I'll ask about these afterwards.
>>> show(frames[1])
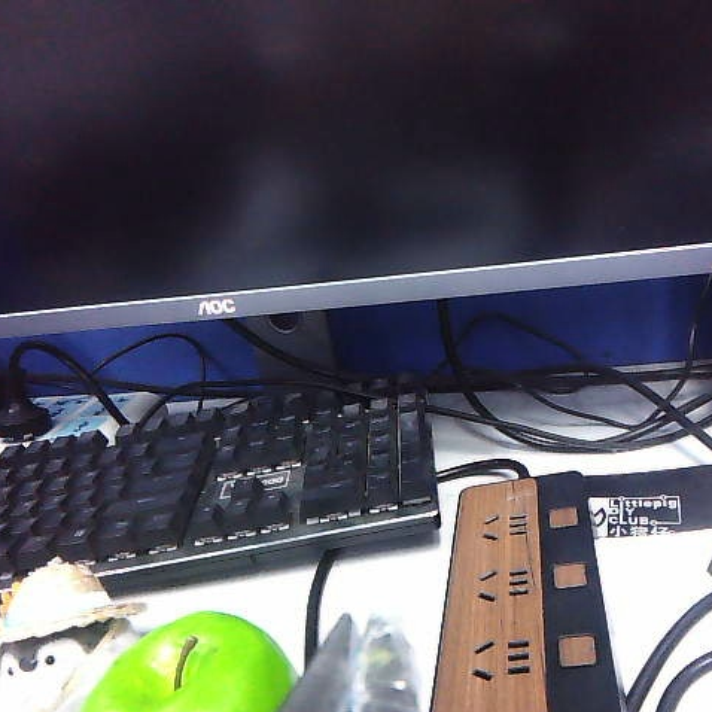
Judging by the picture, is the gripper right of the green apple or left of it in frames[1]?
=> Right
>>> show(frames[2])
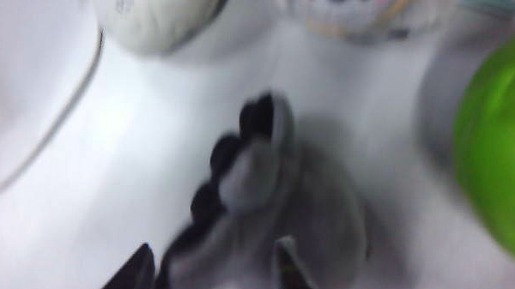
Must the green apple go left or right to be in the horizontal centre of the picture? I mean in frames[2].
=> Left
